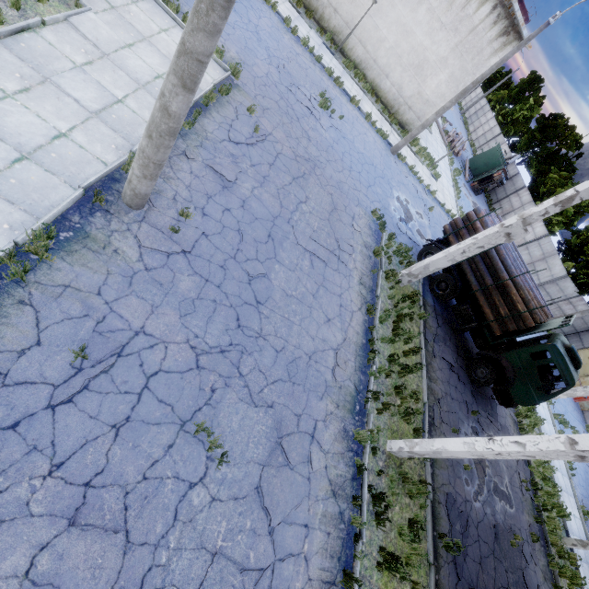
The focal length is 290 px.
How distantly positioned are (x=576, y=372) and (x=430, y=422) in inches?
274

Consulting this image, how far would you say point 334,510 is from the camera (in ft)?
22.7

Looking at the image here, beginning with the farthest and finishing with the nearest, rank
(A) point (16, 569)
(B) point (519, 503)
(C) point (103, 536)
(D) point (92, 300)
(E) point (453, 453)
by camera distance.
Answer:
(B) point (519, 503), (E) point (453, 453), (D) point (92, 300), (C) point (103, 536), (A) point (16, 569)

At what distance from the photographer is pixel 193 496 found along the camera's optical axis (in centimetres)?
525

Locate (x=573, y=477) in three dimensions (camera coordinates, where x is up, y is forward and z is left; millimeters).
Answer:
(-11311, 18234, -17294)

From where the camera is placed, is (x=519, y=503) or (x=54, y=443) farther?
(x=519, y=503)

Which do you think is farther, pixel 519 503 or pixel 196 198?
pixel 519 503

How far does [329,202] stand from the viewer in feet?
39.5

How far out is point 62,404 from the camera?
15.1 ft

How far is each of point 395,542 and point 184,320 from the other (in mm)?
7852

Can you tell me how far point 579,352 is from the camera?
28.3 meters

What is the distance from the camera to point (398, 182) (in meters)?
18.2

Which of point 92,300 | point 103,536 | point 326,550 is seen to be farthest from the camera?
point 326,550

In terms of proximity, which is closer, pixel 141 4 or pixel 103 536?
pixel 103 536

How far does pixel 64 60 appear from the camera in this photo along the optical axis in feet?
22.5

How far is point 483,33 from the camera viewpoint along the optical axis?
18.2m

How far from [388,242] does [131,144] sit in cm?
1050

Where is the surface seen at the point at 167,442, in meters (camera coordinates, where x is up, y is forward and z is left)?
(-2.66, 5.31, 2.28)

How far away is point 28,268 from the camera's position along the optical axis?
16.0 ft

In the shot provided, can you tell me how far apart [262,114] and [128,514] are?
12.4 metres

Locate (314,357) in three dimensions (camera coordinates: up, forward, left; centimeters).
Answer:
(-178, 832, -56)

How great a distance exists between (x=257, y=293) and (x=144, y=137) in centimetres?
417

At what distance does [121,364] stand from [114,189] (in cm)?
385
